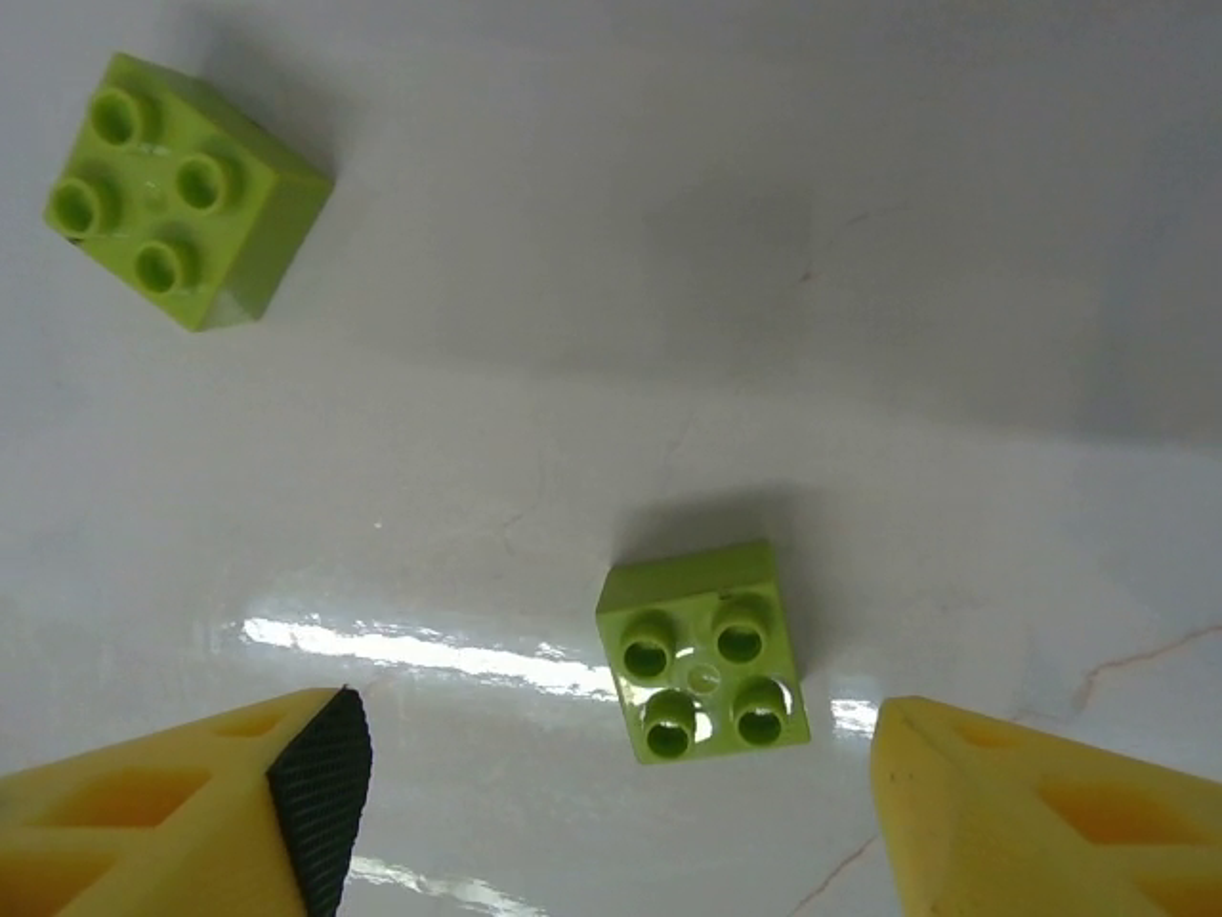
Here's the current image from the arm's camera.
From the viewpoint of this photo, the square brick is 0.128 meters away.
To fit around the square brick, the fingers should spread 0.031 meters.
